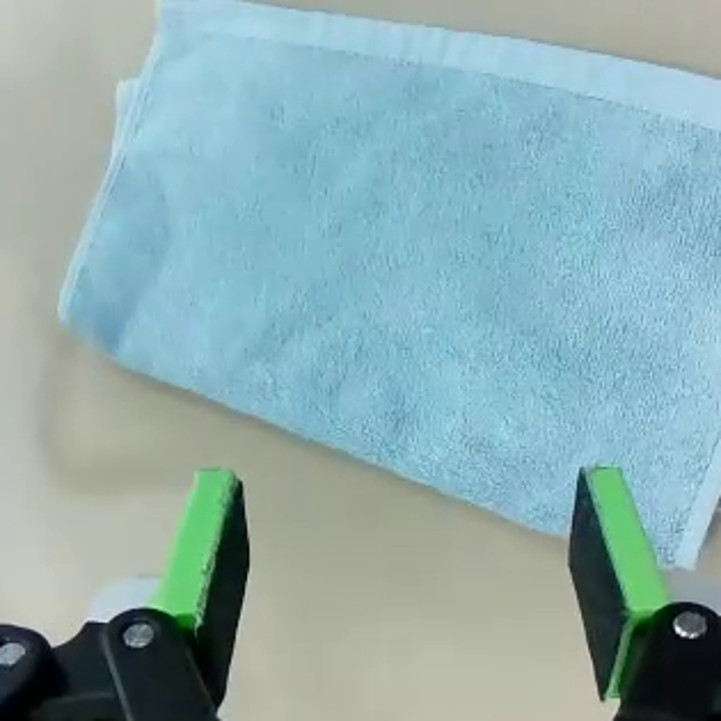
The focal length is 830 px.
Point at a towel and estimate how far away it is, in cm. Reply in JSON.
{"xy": [452, 268], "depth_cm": 33.4}
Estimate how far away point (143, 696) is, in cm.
8.9
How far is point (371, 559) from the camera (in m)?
0.349
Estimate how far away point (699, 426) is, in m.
0.278
